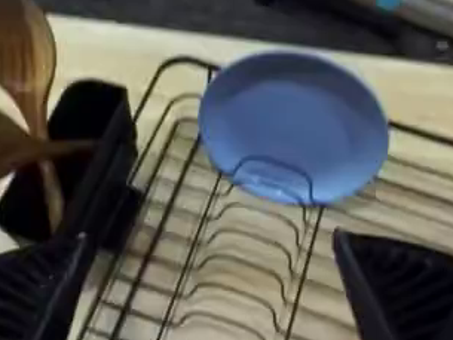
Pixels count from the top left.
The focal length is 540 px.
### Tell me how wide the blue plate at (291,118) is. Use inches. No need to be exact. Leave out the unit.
7

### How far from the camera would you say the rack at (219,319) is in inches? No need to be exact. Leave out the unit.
20

